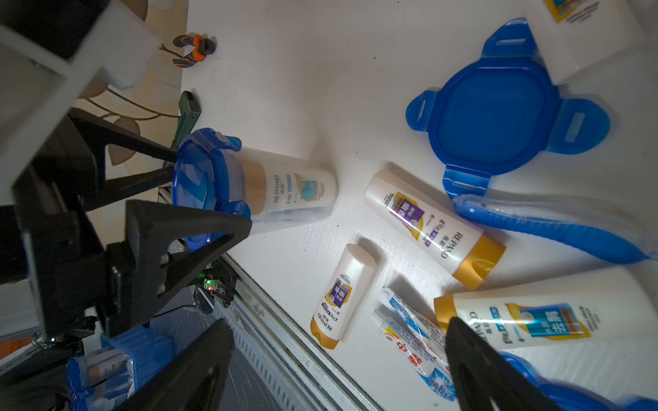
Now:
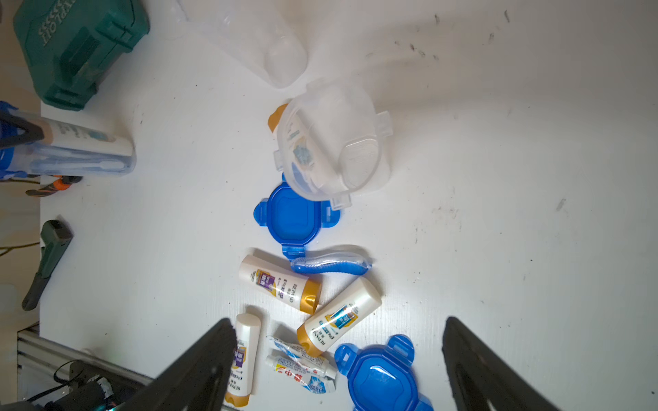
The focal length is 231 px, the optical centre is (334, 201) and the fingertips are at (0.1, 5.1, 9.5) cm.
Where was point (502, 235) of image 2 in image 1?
out of view
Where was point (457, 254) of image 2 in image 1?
out of view
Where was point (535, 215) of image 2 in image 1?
out of view
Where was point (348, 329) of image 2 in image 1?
[548, 343]
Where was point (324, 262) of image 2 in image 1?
[530, 214]
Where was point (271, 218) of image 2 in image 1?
[439, 120]
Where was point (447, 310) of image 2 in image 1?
out of view
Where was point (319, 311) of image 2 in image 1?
[490, 290]
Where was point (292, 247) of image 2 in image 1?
[466, 174]
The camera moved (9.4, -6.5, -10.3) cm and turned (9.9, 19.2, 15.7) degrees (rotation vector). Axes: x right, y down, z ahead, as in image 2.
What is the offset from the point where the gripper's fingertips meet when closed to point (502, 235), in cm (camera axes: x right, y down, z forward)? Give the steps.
Same point in image 1: out of view, so can't triangulate
Depth by eye ≈ 25.6 cm
Right of the camera ≈ 18.6 cm
Down from the camera ≈ 3.6 cm
From the fingertips = (right, down, depth) − fingertips = (18.6, 3.6, 25.6) − (0.1, 5.1, 9.5) = (18.5, -1.5, 16.1) cm
Between the fingers? no
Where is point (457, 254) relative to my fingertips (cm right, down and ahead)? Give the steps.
Same point in image 1: out of view, so can't triangulate
Depth by eye ≈ 26.8 cm
Right of the camera ≈ 14.3 cm
Down from the camera ≈ 5.9 cm
From the fingertips = (right, down, depth) − fingertips = (14.3, 5.9, 26.8) − (0.1, 5.1, 9.5) = (14.2, 0.8, 17.3) cm
Between the fingers? no
